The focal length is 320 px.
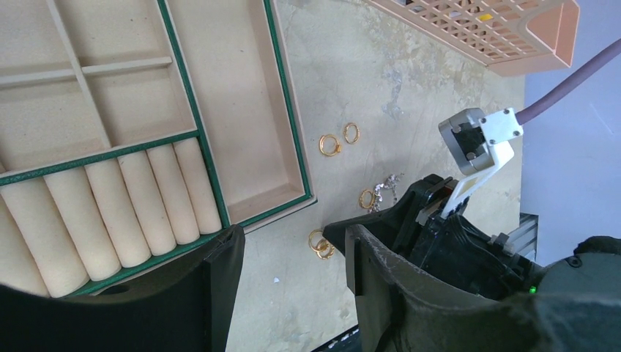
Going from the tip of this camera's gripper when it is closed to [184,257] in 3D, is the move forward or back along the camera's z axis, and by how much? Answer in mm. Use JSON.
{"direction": "back", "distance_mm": 49}

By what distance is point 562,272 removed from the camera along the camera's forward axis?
0.142m

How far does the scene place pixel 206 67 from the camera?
0.204 m

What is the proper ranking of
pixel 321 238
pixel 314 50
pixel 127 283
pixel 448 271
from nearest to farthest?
pixel 127 283
pixel 448 271
pixel 314 50
pixel 321 238

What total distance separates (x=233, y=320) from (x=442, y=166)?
330 millimetres

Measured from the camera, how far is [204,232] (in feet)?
0.660

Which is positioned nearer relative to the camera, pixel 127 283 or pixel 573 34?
pixel 127 283

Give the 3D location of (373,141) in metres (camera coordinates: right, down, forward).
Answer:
(0.065, -0.042, 0.355)

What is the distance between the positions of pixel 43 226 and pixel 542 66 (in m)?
0.573

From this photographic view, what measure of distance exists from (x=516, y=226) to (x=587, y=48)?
327 mm

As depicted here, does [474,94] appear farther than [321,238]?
Yes

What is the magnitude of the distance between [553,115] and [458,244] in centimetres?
51.6

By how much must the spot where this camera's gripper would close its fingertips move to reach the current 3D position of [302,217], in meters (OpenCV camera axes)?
(-0.005, 0.013, 0.163)

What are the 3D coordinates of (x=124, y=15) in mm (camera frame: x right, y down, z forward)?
(-105, -91, 172)

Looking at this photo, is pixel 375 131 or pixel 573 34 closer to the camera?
pixel 375 131

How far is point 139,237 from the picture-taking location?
180 millimetres

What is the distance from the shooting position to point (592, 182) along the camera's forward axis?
0.551 m

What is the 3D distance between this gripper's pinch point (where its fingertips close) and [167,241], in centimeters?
9.1

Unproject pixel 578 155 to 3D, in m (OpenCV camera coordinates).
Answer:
(0.471, -0.041, 0.558)

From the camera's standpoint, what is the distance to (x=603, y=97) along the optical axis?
514 mm

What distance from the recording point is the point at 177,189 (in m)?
0.188

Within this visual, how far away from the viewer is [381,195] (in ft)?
1.224

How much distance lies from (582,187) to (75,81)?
0.732 m

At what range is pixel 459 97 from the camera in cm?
44.4

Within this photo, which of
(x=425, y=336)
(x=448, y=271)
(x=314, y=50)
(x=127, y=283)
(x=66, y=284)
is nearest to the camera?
(x=425, y=336)

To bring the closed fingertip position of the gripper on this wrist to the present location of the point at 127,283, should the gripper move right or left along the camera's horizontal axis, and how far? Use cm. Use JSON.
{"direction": "left", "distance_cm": 4.1}

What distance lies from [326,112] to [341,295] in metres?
0.203
